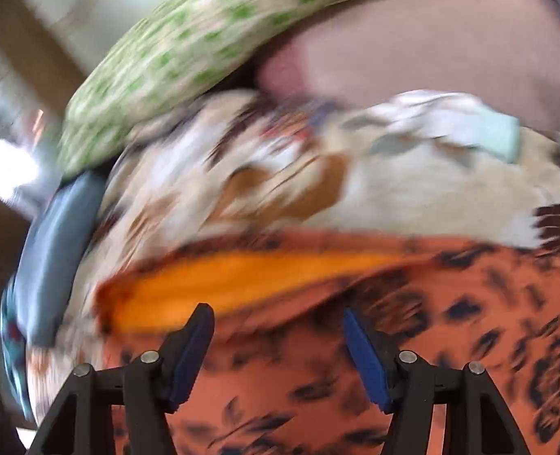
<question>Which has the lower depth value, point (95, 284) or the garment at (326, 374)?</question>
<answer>The garment at (326, 374)</answer>
